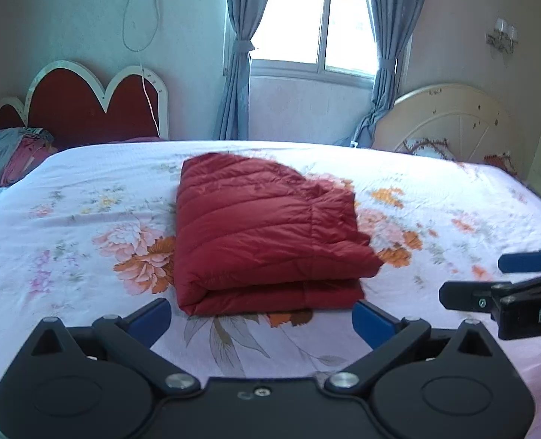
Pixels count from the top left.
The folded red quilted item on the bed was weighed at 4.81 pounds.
Which is more close to camera, the spot at column 259, row 267 or the spot at column 307, row 87?
Answer: The spot at column 259, row 267, I think.
What distance is the spot at column 282, row 314 from the camera at? A rough figure will do.
Answer: Roughly 29 cm from the viewpoint.
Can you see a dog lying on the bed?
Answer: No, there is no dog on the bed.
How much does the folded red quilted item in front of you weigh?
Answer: 4.81 pounds
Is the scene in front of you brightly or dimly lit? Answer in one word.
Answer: Brightly
How far off is the floral white bedsheet @ column 64, row 225 from whoever took this picture? A rough figure will do.
Answer: I'd say 37 cm.
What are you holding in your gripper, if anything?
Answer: I'm not holding anything; my gripper is open and empty.
Let me know the depth of the spot at column 29, row 288. A rough figure will do.
Answer: I'd say 25 cm.
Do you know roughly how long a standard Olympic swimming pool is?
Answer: A standard Olympic swimming pool is 50 metres long.
